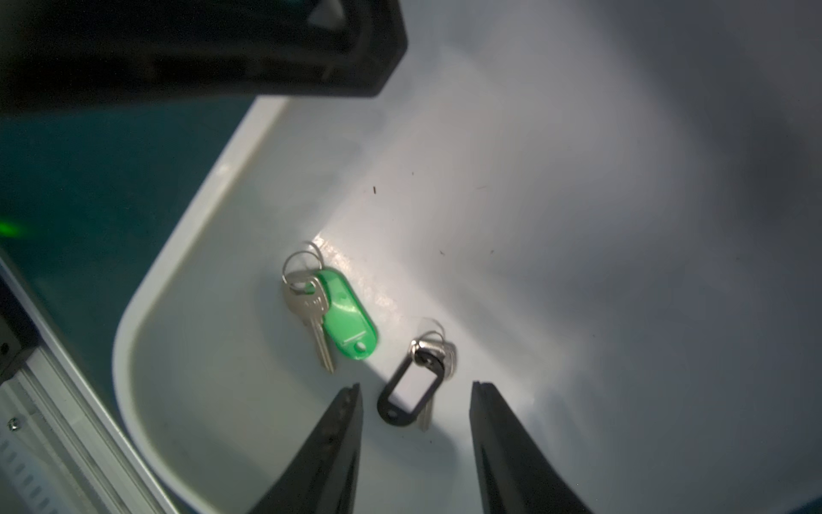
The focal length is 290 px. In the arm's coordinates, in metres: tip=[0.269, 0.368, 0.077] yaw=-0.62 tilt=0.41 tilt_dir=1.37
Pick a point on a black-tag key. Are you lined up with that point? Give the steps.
Black-tag key: pixel (418, 378)
Going straight down, the gripper lands at: (437, 344)
Error right in the image: about -0.010 m
Error up in the image: about -0.019 m
Image right, in the arm's axes = (cos(yaw), sin(yaw)) = (cos(-0.62), sin(-0.62)) = (0.814, -0.581)
Image up, in the arm's axes = (-sin(yaw), cos(yaw)) = (0.581, 0.814)
Move = error right * image right + error up * image up = -0.010 * (0.814, -0.581) + (-0.019) * (0.581, 0.814) = (-0.019, -0.010) m
New position = tip + move = (0.269, 0.368) + (-0.019, -0.010) = (0.250, 0.358) m
Distance to move = sqrt((-0.019)^2 + (-0.010)^2) = 0.021 m
Lined up (within 0.02 m)? 0.021 >= 0.02, so no
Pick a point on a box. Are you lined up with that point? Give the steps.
Box: pixel (195, 213)
Going straight down, the gripper lands at: (437, 344)
Error right in the image: about -0.054 m
Error up in the image: about 0.061 m
Image right, in the arm's axes = (cos(yaw), sin(yaw)) = (cos(-0.62), sin(-0.62)) = (0.814, -0.581)
Image up, in the arm's axes = (-sin(yaw), cos(yaw)) = (0.581, 0.814)
Move = error right * image right + error up * image up = -0.054 * (0.814, -0.581) + 0.061 * (0.581, 0.814) = (-0.009, 0.081) m
New position = tip + move = (0.269, 0.368) + (-0.009, 0.081) = (0.260, 0.449) m
Distance to move = sqrt((-0.009)^2 + 0.081^2) = 0.081 m
Lined up (within 0.02 m)? 0.081 >= 0.02, so no
